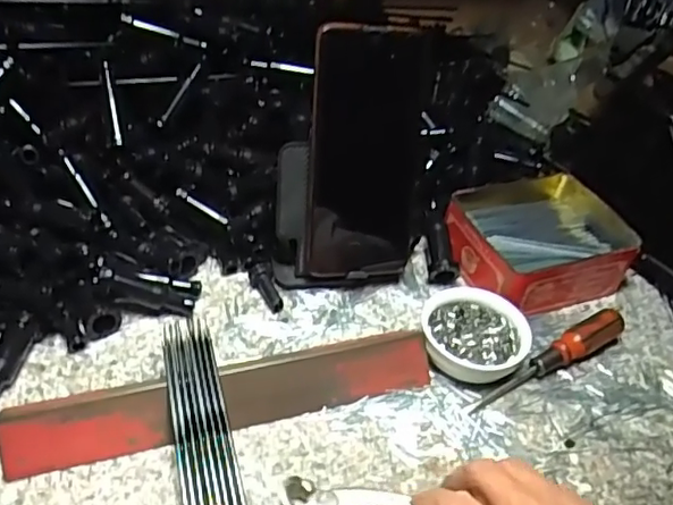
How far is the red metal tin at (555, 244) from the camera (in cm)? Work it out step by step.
Opposite edges: (449, 243), (641, 243)
True size parallel to the image plane ≈ 15.0 cm
Apparent size = 641 - 449 = 192 px
Focal length ≈ 660 px
Depth = focal length · true size / apparent size = 660 · 15.0 / 192 = 51.6 cm
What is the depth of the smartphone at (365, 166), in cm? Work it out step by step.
Opposite edges: (369, 25), (350, 278)
True size parallel to the image plane ≈ 17.5 cm
Apparent size = √((369 - 350)² + (278 - 25)²) = 254 px
Depth = focal length · true size / apparent size = 660 · 17.5 / 254 = 45.5 cm
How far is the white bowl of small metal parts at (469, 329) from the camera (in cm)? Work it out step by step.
Opposite edges: (422, 333), (532, 333)
True size parallel to the image plane ≈ 7.5 cm
Apparent size = 532 - 422 = 110 px
Depth = focal length · true size / apparent size = 660 · 7.5 / 110 = 45.0 cm
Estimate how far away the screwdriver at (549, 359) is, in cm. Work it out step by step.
Opposite edges: (469, 411), (624, 329)
True size parallel to the image plane ≈ 11.8 cm
Apparent size = √((624 - 469)² + (411 - 329)²) = 175 px
Depth = focal length · true size / apparent size = 660 · 11.8 / 175 = 44.5 cm
